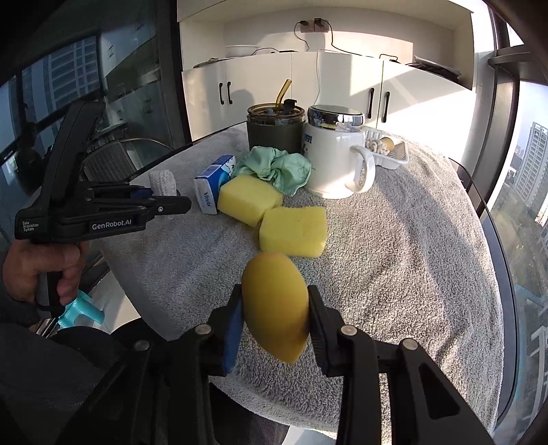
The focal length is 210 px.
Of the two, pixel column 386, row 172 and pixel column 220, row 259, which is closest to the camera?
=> Pixel column 220, row 259
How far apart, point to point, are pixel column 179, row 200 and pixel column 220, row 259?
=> 7.3 cm
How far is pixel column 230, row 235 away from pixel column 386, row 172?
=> 31.6 cm
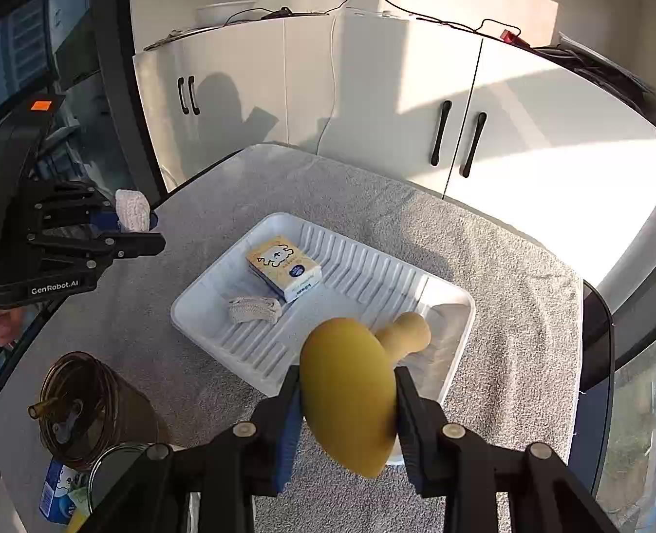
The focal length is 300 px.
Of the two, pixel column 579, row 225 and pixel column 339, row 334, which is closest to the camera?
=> Pixel column 339, row 334
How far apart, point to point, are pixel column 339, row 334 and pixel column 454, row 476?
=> 6.9 cm
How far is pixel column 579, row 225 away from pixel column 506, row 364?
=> 34.9 cm
